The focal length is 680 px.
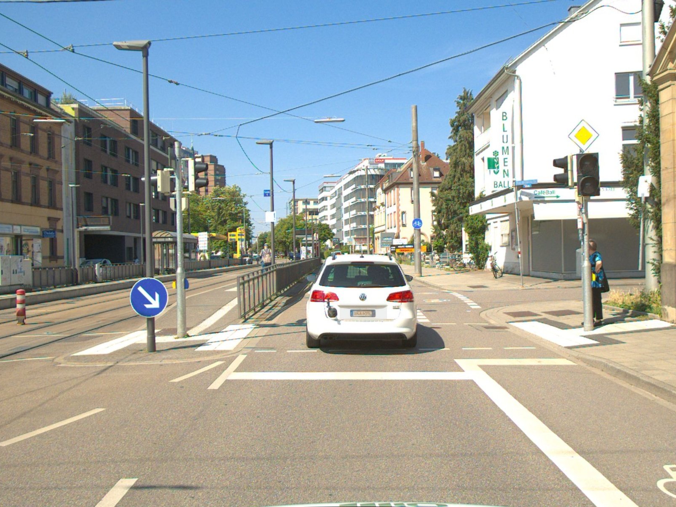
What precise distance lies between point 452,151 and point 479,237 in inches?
975

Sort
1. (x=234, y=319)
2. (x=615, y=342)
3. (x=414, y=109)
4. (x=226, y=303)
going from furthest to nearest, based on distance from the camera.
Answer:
(x=414, y=109), (x=226, y=303), (x=234, y=319), (x=615, y=342)

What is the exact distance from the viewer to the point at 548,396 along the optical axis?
7082 millimetres

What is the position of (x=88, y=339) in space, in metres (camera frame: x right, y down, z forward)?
(-4.87, 1.59, 13.45)

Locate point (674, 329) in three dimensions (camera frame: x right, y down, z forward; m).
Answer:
(5.52, 1.19, 11.04)

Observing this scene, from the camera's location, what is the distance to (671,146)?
12401mm

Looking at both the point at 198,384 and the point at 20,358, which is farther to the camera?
the point at 20,358

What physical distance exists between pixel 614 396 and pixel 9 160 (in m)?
49.5

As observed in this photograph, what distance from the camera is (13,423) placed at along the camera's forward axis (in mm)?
6459

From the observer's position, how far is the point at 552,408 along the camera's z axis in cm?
668

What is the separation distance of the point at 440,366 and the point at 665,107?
23.2ft

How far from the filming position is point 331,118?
38.9 metres

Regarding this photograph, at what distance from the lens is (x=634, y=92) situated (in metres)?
15.2

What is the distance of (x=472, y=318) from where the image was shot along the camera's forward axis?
15311mm

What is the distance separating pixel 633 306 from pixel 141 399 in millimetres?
10626

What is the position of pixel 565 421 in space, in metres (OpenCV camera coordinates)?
(2.10, 1.47, 6.23)

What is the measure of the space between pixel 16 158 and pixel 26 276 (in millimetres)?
24858

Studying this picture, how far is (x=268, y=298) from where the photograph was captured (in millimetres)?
18658

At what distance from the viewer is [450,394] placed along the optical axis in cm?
726

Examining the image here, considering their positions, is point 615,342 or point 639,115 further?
point 639,115

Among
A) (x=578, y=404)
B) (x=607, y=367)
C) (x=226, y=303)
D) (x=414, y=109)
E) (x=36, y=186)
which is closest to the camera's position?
(x=578, y=404)

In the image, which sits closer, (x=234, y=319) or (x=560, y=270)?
(x=234, y=319)

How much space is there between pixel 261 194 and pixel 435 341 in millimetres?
11943
